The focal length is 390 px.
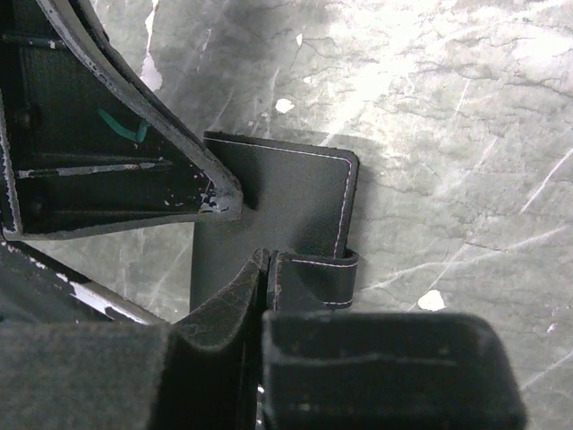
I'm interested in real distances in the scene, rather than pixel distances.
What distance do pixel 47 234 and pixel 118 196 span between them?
26 millimetres

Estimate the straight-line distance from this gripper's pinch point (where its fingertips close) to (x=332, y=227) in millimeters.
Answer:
28

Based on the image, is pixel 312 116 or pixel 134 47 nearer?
pixel 312 116

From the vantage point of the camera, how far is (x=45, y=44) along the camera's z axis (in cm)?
11.5

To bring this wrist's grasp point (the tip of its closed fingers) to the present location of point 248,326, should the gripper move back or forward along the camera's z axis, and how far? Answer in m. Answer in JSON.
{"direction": "back", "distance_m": 0.069}

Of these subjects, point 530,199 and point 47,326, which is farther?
point 530,199

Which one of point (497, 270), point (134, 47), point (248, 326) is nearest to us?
point (248, 326)

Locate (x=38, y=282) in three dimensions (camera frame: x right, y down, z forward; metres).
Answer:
(-0.173, 0.047, 0.270)

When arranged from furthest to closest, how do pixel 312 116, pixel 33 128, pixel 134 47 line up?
pixel 134 47 > pixel 312 116 > pixel 33 128

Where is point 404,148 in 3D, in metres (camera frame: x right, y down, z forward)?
(0.048, -0.027, 0.158)

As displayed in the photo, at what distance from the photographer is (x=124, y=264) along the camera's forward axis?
233mm

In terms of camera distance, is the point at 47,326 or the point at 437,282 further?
the point at 437,282

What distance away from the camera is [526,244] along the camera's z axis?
0.14 metres

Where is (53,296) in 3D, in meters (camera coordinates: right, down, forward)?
(-0.160, 0.056, 0.266)

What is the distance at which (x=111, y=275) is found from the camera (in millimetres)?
240

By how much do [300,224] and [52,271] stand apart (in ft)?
0.64

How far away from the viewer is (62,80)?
0.12 metres

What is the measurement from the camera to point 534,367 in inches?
5.93

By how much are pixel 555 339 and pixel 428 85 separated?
0.11 m

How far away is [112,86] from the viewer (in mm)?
123

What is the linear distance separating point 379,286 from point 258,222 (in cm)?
6.0

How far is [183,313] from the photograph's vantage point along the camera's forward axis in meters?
0.22

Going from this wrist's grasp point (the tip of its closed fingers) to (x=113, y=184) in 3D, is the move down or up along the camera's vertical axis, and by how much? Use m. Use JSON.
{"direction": "up", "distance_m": 0.029}

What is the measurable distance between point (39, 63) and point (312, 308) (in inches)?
4.34

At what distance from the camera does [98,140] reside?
13.3cm

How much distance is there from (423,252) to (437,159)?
0.04 meters

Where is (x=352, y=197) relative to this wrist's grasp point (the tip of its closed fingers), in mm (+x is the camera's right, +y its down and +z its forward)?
(31, -25, 6)
